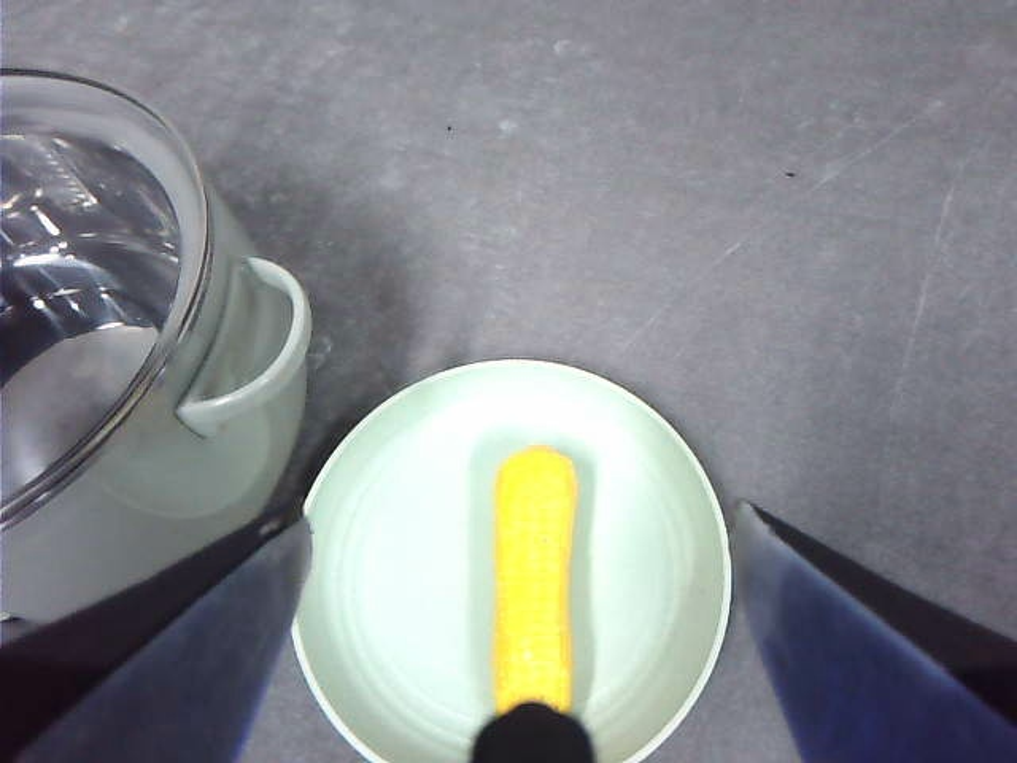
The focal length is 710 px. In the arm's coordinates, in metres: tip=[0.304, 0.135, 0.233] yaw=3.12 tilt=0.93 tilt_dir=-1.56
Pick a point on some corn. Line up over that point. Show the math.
Corn: pixel (537, 573)
Spot straight below the gripper: (531, 687)
Gap right in the image ≈ 0.002 m
Gap up in the image ≈ 0.045 m
Image right, in the arm's axes = (cos(yaw), sin(yaw)) = (cos(3.12), sin(3.12)) = (-1.000, 0.022)
Image up, in the arm's axes = (-sin(yaw), cos(yaw)) = (-0.022, -1.000)
Move = gap right × image right + gap up × image up = 0.002 × (-1.000, 0.022) + 0.045 × (-0.022, -1.000) = (-0.003, -0.045) m
Goal = tip + move = (0.304, 0.135) + (-0.003, -0.045) = (0.301, 0.090) m
Length of the move = √((-0.003)² + (-0.045)²) = 0.045 m
Lined up before the move (within 0.02 m)? 0.045 ≥ 0.02, so no
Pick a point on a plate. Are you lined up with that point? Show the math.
Plate: pixel (398, 525)
Spot straight below the gripper: (531, 687)
Gap right in the image ≈ -0.068 m
Gap up in the image ≈ 0.080 m
Image right, in the arm's axes = (cos(yaw), sin(yaw)) = (cos(3.12), sin(3.12)) = (-1.000, 0.022)
Image up, in the arm's axes = (-sin(yaw), cos(yaw)) = (-0.022, -1.000)
Move = gap right × image right + gap up × image up = -0.068 × (-1.000, 0.022) + 0.080 × (-0.022, -1.000) = (0.066, -0.081) m
Goal = tip + move = (0.304, 0.135) + (0.066, -0.081) = (0.370, 0.054) m
Length of the move = √(0.066² + (-0.081)²) = 0.104 m
Lined up (within 0.02 m)? 0.104 ≥ 0.02, so no
